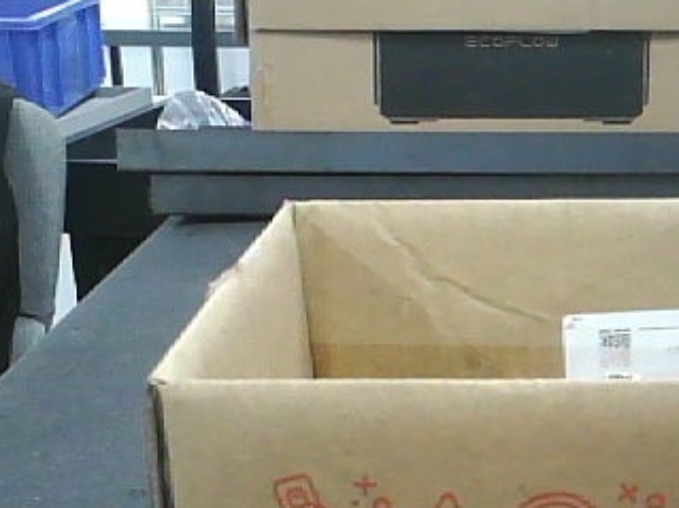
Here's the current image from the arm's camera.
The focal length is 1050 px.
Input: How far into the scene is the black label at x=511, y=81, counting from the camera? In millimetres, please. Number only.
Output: 962
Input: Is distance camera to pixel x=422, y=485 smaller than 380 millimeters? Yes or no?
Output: Yes.
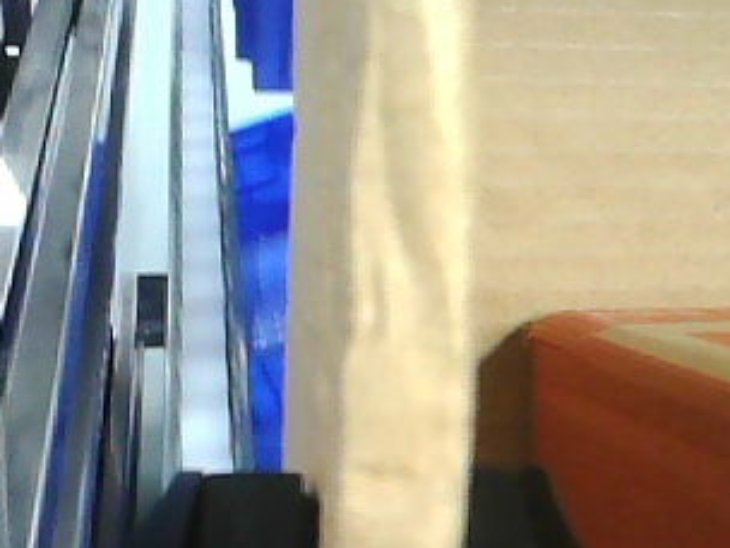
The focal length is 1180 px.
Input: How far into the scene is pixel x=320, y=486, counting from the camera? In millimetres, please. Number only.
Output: 92
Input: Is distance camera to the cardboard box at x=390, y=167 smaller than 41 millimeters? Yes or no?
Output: No.
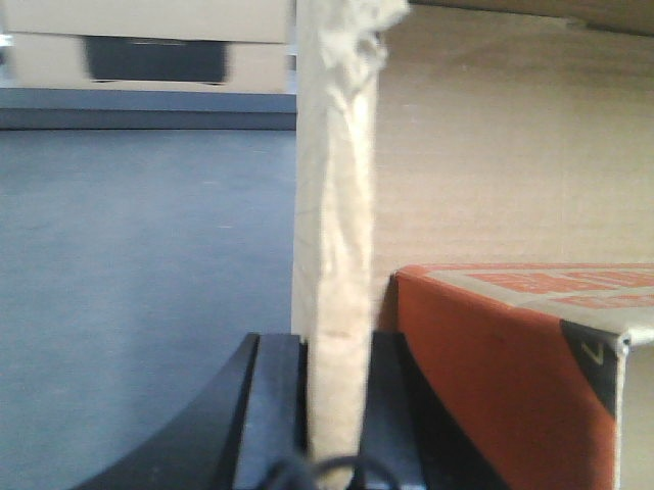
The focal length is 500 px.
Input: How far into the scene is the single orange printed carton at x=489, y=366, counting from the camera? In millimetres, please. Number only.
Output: 134
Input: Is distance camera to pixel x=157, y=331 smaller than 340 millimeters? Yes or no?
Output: No.
